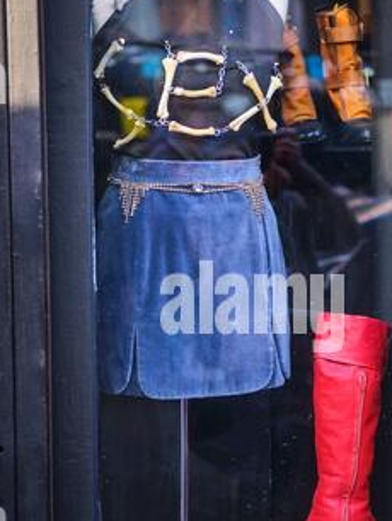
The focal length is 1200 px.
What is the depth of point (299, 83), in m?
2.799
